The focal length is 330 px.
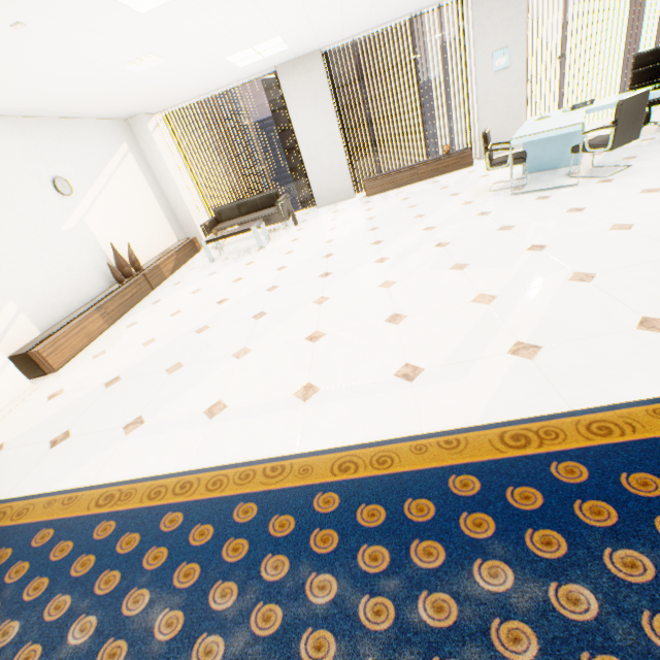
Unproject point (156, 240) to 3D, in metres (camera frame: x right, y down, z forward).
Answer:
(-3.85, -1.97, 7.30)

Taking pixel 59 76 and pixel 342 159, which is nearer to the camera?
pixel 59 76

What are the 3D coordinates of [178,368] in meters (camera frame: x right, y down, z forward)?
(-1.52, 0.39, 3.31)

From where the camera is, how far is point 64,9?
278 centimetres

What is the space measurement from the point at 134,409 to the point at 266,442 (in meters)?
1.53

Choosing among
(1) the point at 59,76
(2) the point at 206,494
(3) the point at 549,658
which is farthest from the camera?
(1) the point at 59,76

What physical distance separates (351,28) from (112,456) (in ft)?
25.4

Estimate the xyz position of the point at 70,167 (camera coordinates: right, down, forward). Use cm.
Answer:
(-436, -273, 555)

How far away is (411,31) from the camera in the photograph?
49.1 metres

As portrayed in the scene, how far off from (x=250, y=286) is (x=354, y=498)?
3.76m

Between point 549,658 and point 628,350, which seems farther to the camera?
point 628,350

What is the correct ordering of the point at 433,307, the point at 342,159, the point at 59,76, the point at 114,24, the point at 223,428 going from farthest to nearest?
the point at 342,159 → the point at 59,76 → the point at 114,24 → the point at 433,307 → the point at 223,428

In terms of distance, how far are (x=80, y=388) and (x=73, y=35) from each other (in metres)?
3.52

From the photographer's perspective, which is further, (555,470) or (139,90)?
(139,90)

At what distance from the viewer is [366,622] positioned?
121 centimetres

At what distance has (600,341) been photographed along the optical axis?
2.02 meters

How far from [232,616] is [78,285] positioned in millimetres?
5588

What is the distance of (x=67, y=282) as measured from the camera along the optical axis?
504 centimetres

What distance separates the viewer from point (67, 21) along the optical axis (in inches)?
116

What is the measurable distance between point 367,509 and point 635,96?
5553 mm

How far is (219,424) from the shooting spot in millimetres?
2406

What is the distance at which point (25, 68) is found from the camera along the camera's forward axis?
353 centimetres

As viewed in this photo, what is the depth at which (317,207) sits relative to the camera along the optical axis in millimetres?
8461
